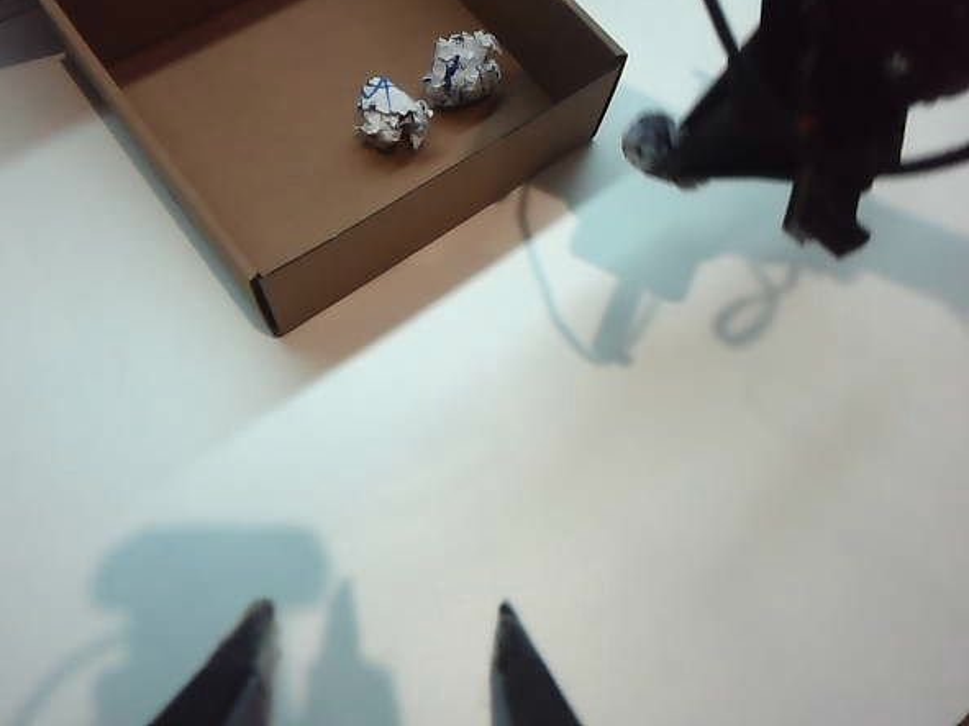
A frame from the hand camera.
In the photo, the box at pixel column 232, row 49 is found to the left of the gripper.
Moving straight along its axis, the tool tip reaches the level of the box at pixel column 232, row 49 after 368 millimeters.
